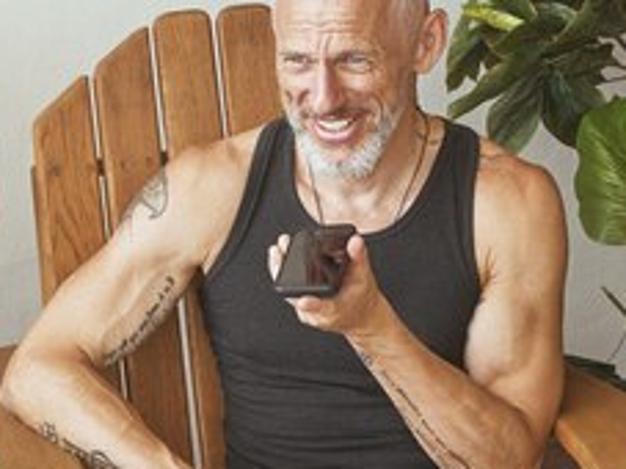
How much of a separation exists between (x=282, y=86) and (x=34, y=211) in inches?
19.9

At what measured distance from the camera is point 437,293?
2616mm

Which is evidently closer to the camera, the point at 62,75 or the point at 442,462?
the point at 442,462

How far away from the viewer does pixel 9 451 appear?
2532 mm

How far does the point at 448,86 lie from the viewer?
10.6ft

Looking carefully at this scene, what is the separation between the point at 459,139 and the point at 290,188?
0.75ft

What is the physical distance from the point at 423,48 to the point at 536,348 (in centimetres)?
41

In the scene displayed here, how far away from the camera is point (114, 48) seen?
2.91 m

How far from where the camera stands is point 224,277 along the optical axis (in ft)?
8.79

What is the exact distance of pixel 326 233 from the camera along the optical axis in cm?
225

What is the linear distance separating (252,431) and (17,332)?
0.64 m

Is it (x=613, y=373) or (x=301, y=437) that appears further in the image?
(x=613, y=373)

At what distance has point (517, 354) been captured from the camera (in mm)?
2624

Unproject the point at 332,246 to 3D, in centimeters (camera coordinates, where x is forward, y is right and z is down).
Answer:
(224, 2, 1)

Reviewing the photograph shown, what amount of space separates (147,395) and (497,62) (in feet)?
2.57

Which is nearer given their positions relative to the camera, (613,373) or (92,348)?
(92,348)

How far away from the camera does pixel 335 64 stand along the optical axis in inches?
99.3

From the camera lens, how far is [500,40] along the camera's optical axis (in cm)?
304

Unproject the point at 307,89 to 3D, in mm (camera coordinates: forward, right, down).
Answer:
(2524, -7, -177)

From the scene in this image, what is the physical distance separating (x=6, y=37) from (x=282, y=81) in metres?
0.64

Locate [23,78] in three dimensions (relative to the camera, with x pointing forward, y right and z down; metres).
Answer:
(3.07, -0.43, -0.23)
